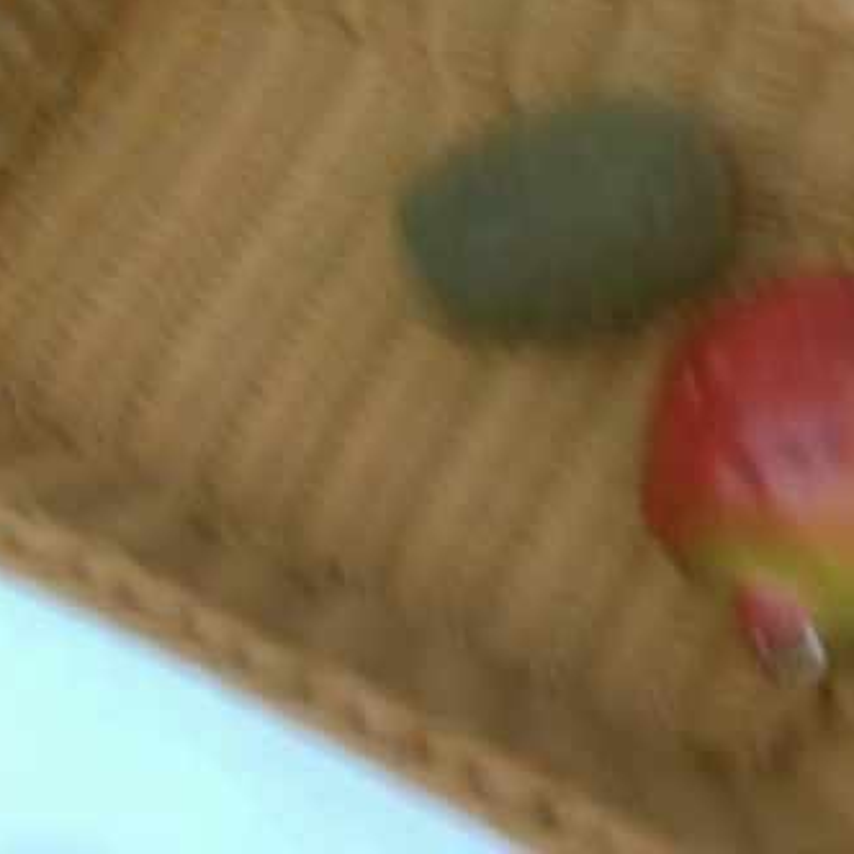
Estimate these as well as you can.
The straight-line distance between the gripper tips and the kiwi is 219 mm.
